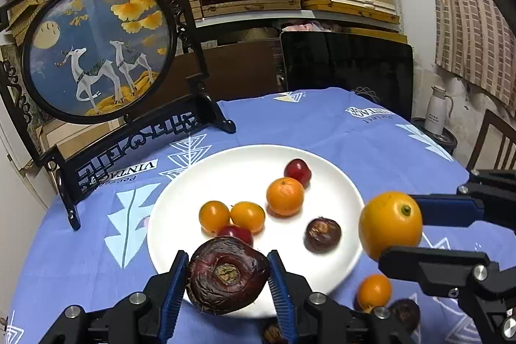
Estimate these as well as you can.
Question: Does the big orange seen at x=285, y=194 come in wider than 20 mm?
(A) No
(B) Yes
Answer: (B) Yes

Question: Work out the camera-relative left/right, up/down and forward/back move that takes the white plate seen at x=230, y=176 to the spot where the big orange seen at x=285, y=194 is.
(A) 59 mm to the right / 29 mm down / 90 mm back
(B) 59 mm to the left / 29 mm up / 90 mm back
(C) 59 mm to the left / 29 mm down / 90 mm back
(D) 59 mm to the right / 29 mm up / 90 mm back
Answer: (A) 59 mm to the right / 29 mm down / 90 mm back

